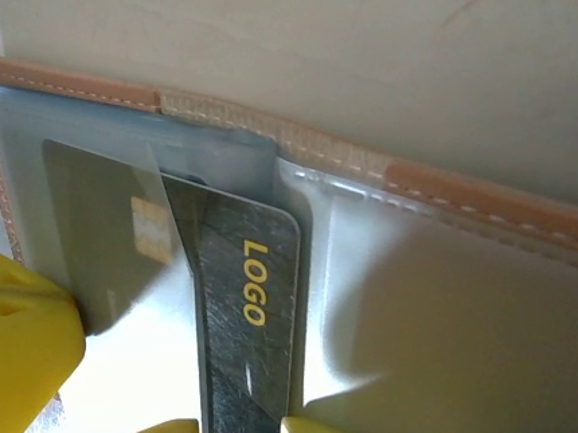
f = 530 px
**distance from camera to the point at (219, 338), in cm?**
Around 8.7 cm.

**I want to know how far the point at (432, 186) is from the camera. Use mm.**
It's about 65 mm away.

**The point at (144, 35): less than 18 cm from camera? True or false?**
True

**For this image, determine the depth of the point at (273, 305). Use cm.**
8.0 cm or so.

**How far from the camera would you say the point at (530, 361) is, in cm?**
Looks like 6.4 cm.

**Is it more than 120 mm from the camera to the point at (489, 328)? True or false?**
False

